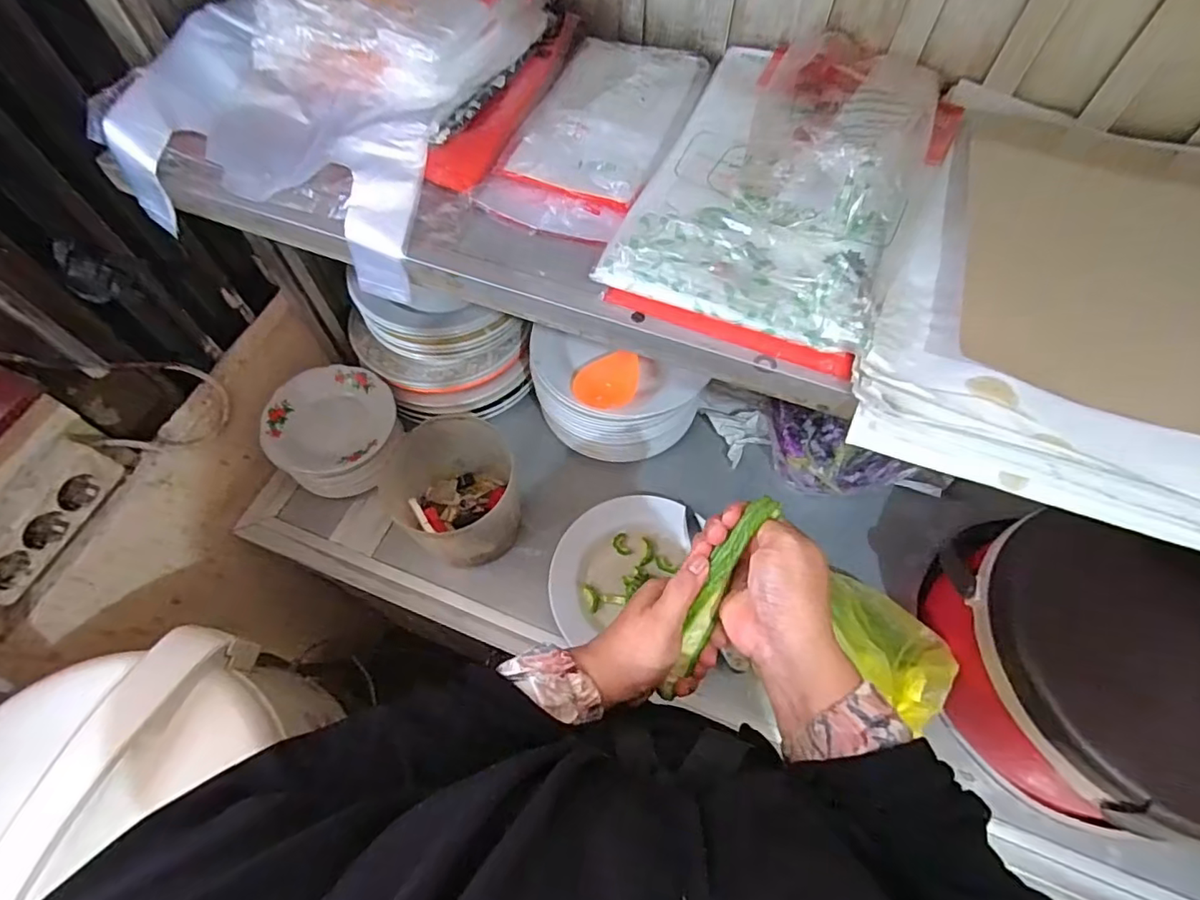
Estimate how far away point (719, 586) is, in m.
0.391
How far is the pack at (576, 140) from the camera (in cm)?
44.4
